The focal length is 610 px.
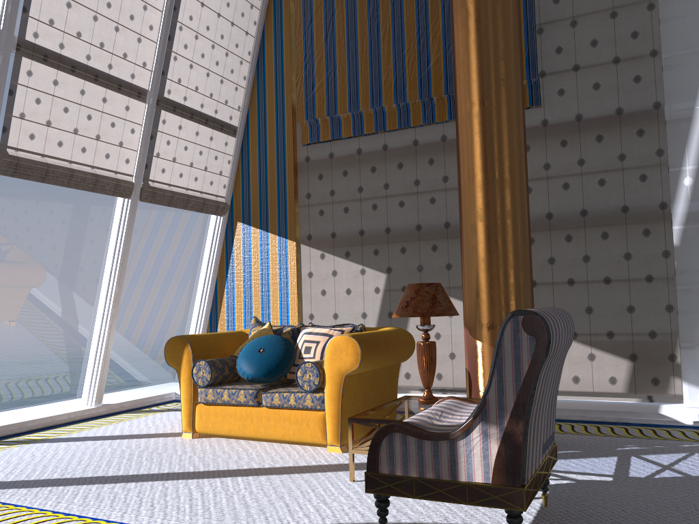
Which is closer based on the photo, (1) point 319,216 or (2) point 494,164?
(2) point 494,164

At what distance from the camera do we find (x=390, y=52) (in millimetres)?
6382

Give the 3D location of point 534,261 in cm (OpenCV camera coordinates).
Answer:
(165, -6, 579)

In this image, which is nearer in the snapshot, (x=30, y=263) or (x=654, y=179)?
(x=654, y=179)

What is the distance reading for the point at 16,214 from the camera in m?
25.7

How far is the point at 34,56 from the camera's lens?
192 inches

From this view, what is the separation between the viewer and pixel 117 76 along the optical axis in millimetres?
5613

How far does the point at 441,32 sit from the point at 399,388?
3.70 m

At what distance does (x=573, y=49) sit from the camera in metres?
5.72

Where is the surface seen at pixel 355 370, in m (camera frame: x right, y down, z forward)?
(-0.04, 0.71, 4.18)

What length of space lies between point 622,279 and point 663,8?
2378 mm

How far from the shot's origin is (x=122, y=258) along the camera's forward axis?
605 cm

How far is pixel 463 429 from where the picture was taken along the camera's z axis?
7.82 feet

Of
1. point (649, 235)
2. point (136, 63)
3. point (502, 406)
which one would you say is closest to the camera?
point (502, 406)

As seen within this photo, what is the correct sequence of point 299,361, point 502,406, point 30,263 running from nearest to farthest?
point 502,406
point 299,361
point 30,263

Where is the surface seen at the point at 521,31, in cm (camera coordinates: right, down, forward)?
(152, -227, 579)

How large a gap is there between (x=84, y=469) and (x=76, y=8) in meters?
3.75

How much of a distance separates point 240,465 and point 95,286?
1052 inches

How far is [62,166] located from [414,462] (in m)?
4.31

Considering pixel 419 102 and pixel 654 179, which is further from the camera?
pixel 419 102

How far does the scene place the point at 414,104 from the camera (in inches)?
248

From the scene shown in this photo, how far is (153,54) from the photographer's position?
5.92 meters

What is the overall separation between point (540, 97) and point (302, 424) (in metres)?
3.80
